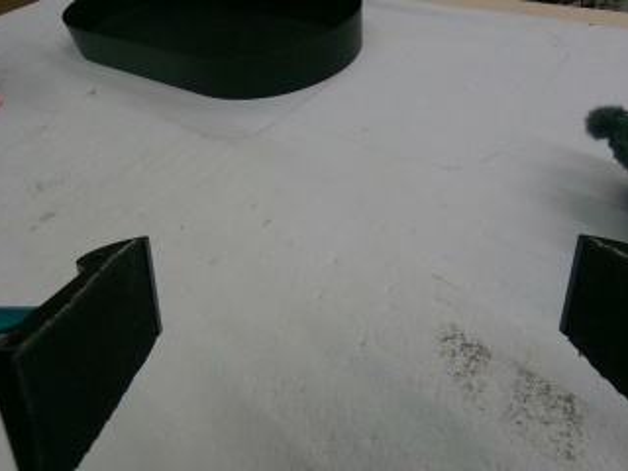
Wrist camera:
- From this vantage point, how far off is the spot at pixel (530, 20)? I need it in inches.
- 12.8 in, roughly.
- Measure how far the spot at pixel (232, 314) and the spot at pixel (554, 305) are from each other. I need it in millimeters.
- I'd say 125 mm.
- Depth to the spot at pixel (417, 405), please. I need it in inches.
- About 5.6 in.
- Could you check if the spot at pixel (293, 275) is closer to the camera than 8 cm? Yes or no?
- no
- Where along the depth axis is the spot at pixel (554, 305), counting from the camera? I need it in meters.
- 0.160 m, roughly.
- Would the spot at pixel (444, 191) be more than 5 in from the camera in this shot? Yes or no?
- yes
